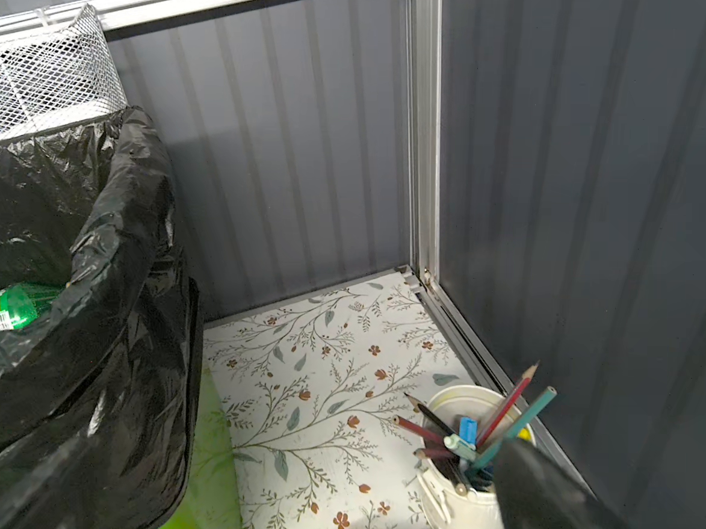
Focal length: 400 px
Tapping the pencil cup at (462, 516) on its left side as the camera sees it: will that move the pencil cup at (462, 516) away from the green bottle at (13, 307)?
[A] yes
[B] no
[A] yes
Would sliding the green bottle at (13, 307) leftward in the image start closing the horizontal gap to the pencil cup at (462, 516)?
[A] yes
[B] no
[B] no
